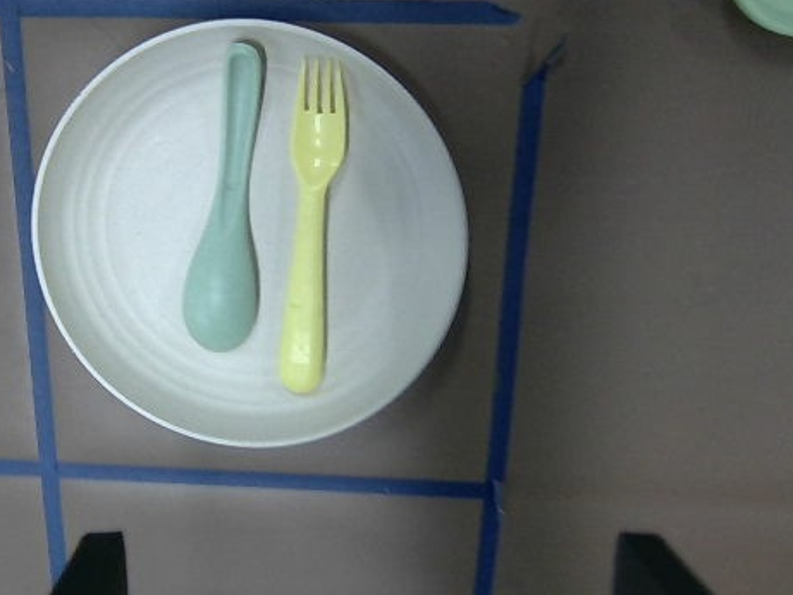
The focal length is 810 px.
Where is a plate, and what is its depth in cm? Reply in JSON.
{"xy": [128, 177], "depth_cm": 39.2}
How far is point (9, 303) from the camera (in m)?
0.421
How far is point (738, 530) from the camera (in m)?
0.435
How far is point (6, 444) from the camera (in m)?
0.447
